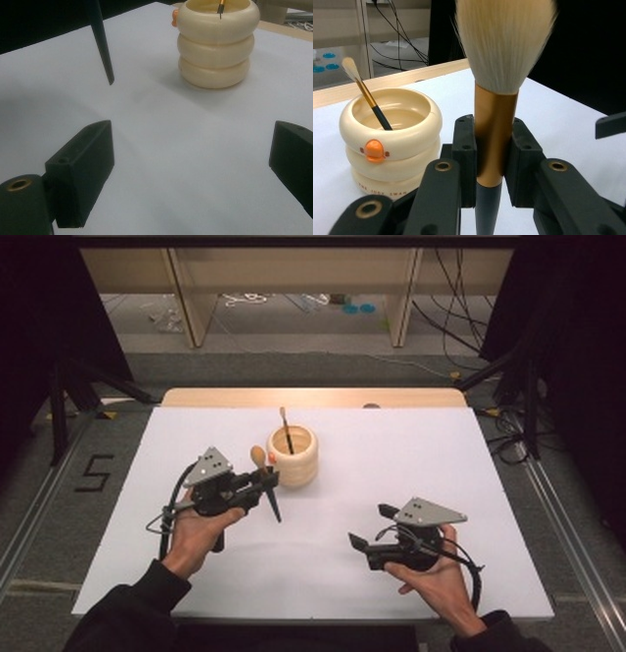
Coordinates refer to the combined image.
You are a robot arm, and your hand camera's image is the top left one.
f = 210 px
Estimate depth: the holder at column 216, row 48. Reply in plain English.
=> The holder at column 216, row 48 has a depth from the camera of 24.5 cm.
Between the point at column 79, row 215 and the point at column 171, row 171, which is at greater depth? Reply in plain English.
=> Depth comparison of the point at column 79, row 215 and the point at column 171, row 171: the farther is the point at column 171, row 171.
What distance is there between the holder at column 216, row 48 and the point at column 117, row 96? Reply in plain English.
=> The holder at column 216, row 48 and the point at column 117, row 96 sit about 14.7 cm from each other.
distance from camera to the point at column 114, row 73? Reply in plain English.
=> The camera sees the point at column 114, row 73 at a depth of 34.7 cm.
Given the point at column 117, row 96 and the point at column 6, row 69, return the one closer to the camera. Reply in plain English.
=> Looking at the point at column 117, row 96 and the point at column 6, row 69, what sits nearer the lens is the point at column 117, row 96.
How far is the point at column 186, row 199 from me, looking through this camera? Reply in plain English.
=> Measured from the camera, the point at column 186, row 199 is 18.5 cm away.
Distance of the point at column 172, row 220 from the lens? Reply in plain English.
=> By my estimate, the point at column 172, row 220 is 17.3 cm from the camera.
